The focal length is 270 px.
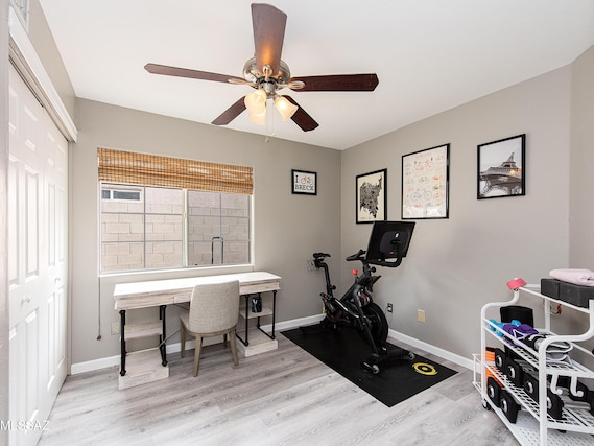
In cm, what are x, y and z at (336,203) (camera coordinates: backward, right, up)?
(-416, 61, 31)

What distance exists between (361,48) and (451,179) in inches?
64.3

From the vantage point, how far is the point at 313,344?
3.16 m

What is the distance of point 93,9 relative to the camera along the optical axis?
150 cm

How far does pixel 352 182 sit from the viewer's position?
13.1ft

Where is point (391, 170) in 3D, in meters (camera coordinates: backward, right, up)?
(-3.37, 1.18, 0.65)

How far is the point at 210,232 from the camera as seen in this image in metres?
3.47

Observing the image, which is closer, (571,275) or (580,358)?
(571,275)

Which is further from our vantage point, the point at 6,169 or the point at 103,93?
the point at 103,93

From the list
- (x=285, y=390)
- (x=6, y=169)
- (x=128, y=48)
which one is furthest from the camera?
(x=285, y=390)

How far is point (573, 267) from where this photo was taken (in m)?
2.00

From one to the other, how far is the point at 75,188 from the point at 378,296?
3.58 meters

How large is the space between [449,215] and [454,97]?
1.13 metres

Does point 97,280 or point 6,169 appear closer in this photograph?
point 6,169

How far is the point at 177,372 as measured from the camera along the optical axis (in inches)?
98.9

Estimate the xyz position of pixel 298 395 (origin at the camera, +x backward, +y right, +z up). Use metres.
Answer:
(-2.21, 0.01, -1.42)

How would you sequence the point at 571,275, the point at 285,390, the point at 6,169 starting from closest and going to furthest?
the point at 6,169 < the point at 571,275 < the point at 285,390

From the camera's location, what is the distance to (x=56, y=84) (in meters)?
1.81

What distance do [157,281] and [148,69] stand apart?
6.73ft

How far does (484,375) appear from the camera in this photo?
2.05 metres

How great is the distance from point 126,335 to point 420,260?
308 centimetres

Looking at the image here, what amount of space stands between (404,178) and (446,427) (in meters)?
2.37

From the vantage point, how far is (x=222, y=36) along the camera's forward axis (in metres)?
1.71
